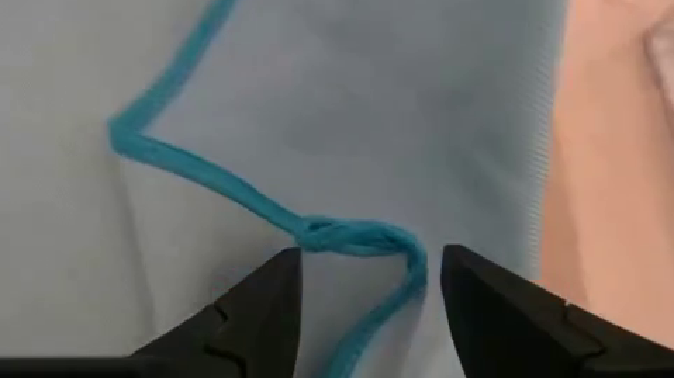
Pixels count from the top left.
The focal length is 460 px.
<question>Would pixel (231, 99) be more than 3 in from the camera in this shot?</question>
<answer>yep</answer>
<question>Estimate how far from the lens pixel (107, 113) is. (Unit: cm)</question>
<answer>12.6 cm</answer>
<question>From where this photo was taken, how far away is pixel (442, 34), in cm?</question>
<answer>17.9 cm</answer>
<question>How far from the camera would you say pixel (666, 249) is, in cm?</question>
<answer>18.2 cm</answer>
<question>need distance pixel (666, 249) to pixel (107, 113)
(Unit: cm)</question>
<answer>20.8 cm</answer>
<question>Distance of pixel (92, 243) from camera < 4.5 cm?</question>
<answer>nope</answer>
